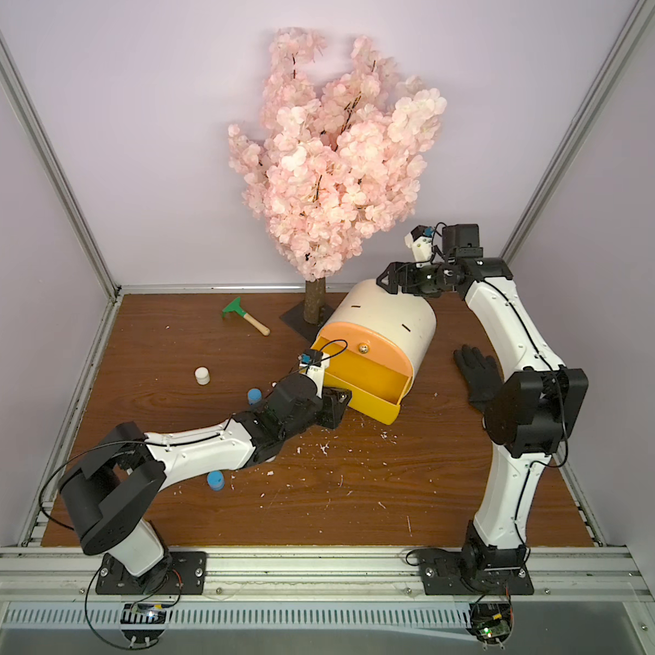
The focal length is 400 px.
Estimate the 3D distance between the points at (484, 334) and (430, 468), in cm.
39.2
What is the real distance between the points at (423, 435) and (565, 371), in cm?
45.0
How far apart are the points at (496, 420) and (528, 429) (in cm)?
4.0
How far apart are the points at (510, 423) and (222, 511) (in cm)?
57.8
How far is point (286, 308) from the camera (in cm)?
116.8
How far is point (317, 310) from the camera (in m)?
1.087
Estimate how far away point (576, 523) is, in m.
0.821
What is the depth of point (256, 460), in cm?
62.9
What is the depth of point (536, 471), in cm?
57.6
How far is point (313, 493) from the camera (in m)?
0.844
